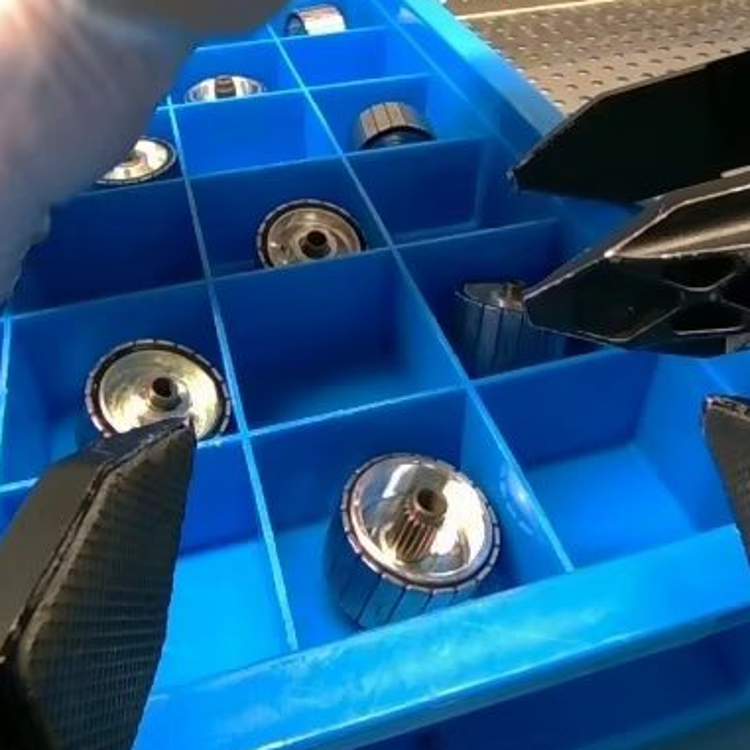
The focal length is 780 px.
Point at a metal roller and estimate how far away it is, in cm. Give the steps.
Pixel: (416, 534)
Edges: (322, 559), (490, 509)
Apparent size = sqrt((490 - 322)**2 + (559 - 509)**2) = 175 px
Real size ~ 3.8 cm
Distance from the camera = focal length * real size / apparent size = 780 * 3.8 / 175 = 16.9 cm
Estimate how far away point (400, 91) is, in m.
0.301
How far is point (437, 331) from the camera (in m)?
0.188
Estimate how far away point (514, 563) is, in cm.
16.0
